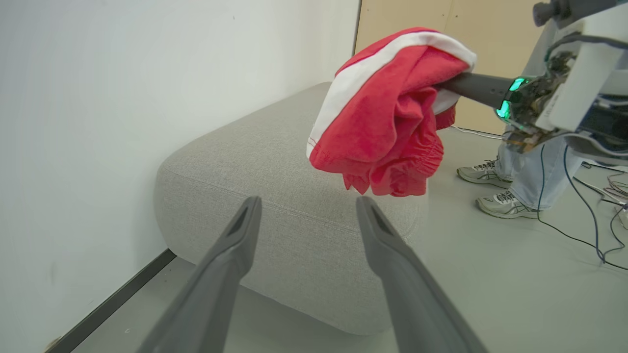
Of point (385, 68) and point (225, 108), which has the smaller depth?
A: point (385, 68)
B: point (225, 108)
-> A
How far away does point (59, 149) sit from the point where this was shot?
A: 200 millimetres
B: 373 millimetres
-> B
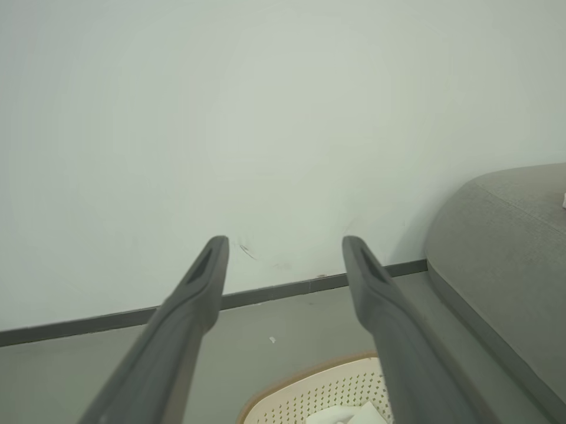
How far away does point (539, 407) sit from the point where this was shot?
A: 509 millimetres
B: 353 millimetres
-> A
